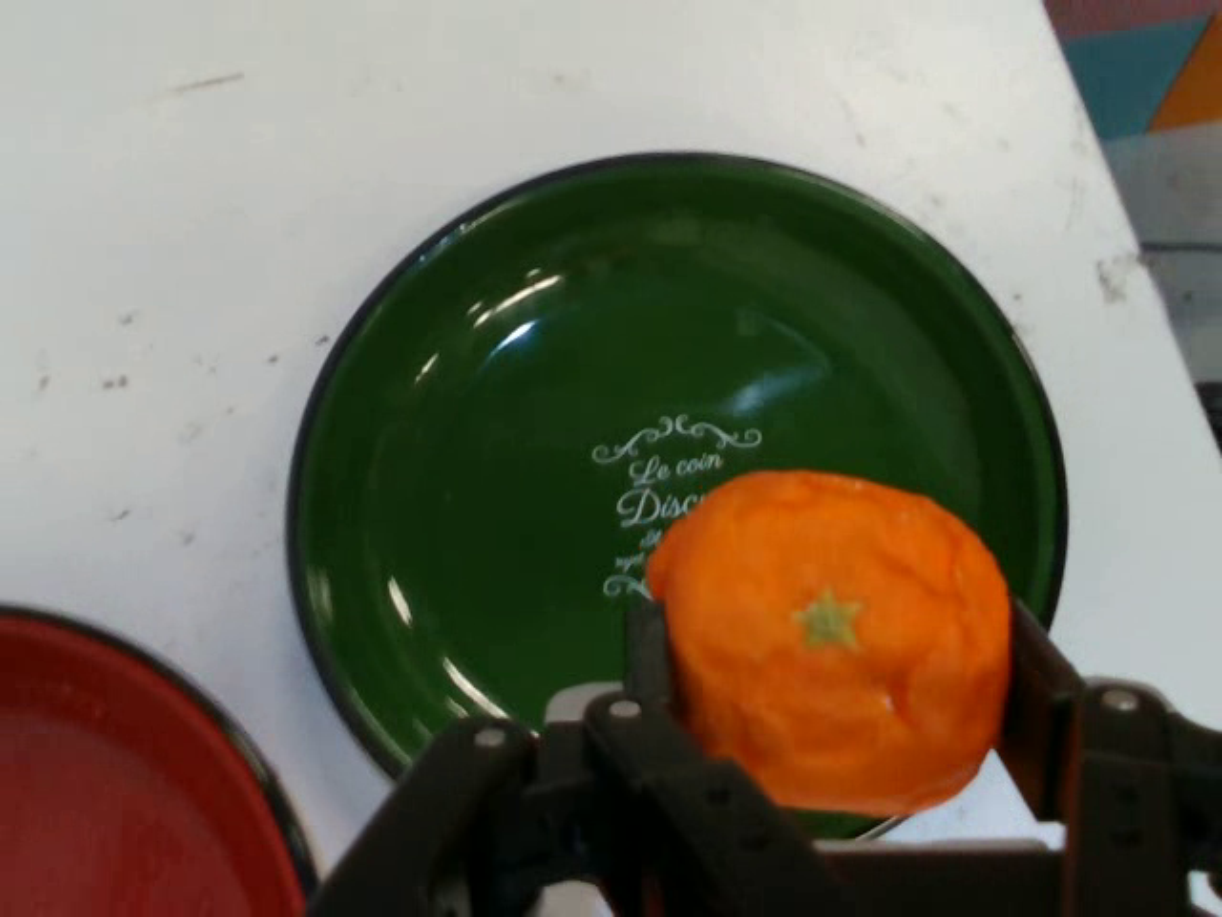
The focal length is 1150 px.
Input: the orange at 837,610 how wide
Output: 4.6cm wide.
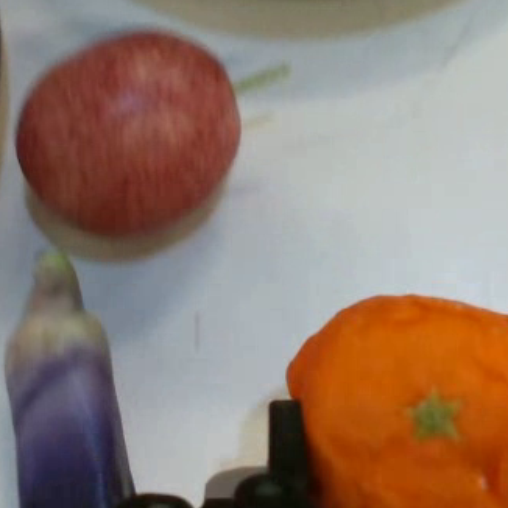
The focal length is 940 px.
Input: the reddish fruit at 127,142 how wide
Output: 6.5cm wide.
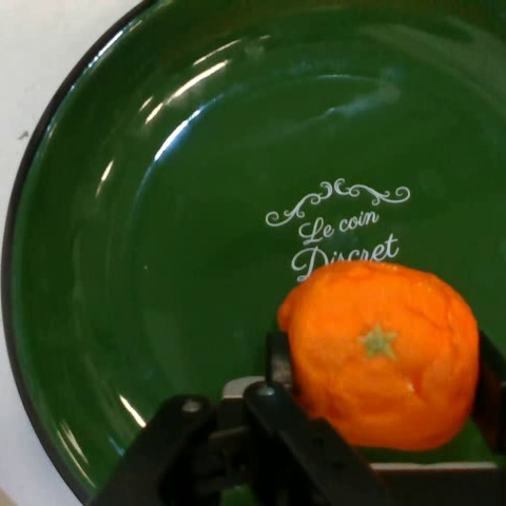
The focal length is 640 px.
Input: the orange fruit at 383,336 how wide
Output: 4.6cm wide.
